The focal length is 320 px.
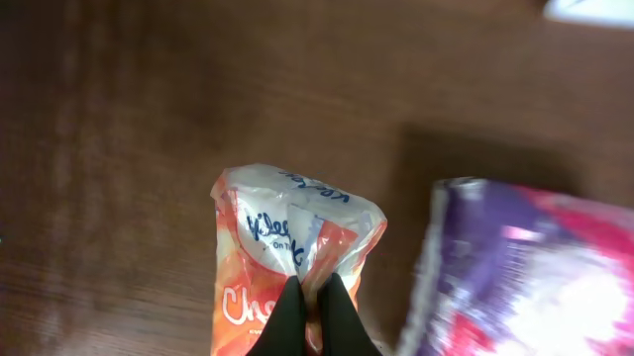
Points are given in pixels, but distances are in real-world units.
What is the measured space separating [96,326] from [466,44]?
335mm

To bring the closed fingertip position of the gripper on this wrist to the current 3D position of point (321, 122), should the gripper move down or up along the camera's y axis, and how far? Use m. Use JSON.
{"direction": "up", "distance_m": 0.074}

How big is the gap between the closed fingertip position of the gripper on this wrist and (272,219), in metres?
0.025

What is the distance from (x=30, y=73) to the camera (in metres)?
0.235

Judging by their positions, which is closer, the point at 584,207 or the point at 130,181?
the point at 584,207

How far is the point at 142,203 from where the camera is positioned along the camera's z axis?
23.1 centimetres

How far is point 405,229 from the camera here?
227 mm

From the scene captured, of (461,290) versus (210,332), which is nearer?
(461,290)

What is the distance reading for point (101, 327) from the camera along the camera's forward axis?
0.229 m

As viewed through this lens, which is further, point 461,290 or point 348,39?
point 348,39

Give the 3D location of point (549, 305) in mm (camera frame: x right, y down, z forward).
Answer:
(117, 64, 161)

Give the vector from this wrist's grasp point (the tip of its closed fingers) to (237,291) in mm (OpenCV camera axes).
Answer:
(-26, 4, 13)

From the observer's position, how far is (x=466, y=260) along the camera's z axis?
174mm

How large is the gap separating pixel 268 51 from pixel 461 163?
159 mm

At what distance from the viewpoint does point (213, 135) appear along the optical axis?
23.1cm

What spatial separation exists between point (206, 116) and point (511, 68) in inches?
8.72

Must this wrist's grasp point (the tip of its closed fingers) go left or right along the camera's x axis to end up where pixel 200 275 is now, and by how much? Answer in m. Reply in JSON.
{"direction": "left", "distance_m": 0.083}

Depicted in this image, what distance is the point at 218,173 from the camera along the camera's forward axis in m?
0.230

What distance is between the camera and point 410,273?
0.226 meters

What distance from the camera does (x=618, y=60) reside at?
0.226 metres

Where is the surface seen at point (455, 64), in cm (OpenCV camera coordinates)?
(9.8, -8.2, 22.9)

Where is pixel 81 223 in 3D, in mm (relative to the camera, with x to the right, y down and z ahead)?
(-172, 33, 231)

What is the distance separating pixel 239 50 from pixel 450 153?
169 millimetres

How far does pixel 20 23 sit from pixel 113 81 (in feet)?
0.270

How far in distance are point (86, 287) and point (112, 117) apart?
0.410ft
